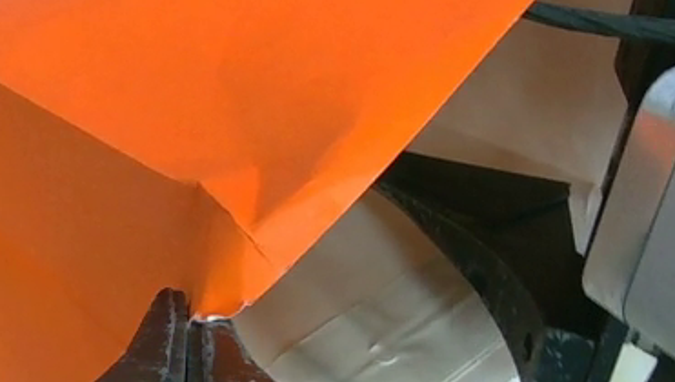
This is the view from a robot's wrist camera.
Need depth of the spot at (317, 20) from the camera. Depth: 6.6 inches.
dist the spot at (408, 88) to the spot at (328, 160)? Roughly 0.9 inches.
what is distance of the spot at (46, 106) to the camera The spot at (46, 106) sits about 5.8 inches away.
Could you estimate how far the spot at (46, 119) is from the camera? The spot at (46, 119) sits about 5.8 inches away.
